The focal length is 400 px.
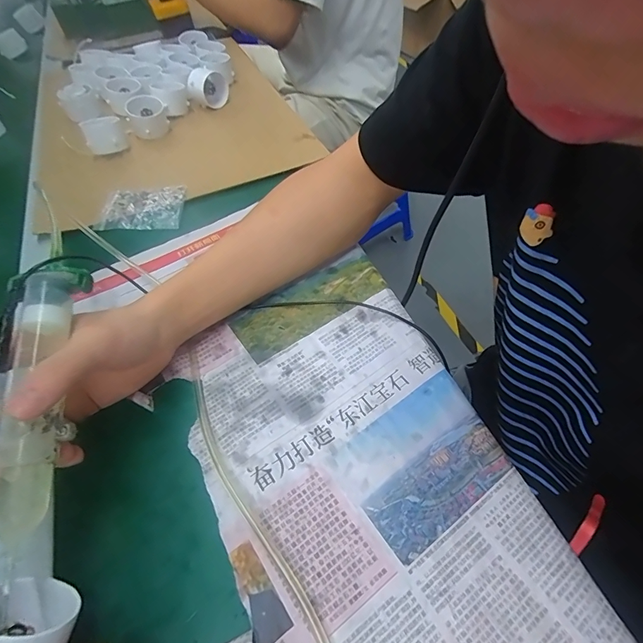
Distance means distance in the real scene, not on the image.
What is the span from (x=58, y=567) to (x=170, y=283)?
202mm

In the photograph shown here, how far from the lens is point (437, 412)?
0.991 feet

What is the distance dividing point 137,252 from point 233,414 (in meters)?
0.230

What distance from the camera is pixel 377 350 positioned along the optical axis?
341 millimetres

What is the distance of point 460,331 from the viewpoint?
1213 millimetres

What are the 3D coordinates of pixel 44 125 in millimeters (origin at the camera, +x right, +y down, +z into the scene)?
(-416, -295, 614)

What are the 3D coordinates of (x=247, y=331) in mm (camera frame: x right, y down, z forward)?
(-67, 8, 364)

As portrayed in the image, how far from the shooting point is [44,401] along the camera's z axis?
221mm

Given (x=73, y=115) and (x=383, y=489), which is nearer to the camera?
(x=383, y=489)

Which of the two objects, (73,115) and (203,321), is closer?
(203,321)

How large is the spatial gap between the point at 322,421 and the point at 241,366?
0.086 meters

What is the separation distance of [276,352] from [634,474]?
0.351 m

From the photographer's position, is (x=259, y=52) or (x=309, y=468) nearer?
(x=309, y=468)

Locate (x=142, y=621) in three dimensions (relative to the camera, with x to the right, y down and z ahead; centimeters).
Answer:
(-10.5, 17.5, 24.1)

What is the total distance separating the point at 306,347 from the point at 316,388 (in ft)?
0.134

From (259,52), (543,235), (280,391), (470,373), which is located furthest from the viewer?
(259,52)

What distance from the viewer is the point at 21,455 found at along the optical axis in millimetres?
223

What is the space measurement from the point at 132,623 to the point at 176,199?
412 mm

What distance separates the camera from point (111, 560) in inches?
10.21

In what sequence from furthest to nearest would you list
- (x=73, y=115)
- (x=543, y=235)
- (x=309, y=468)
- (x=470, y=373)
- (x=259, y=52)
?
(x=259, y=52)
(x=73, y=115)
(x=470, y=373)
(x=309, y=468)
(x=543, y=235)

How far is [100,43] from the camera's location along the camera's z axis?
84.3 centimetres

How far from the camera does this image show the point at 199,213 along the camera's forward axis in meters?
0.469

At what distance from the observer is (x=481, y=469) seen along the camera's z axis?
274 mm
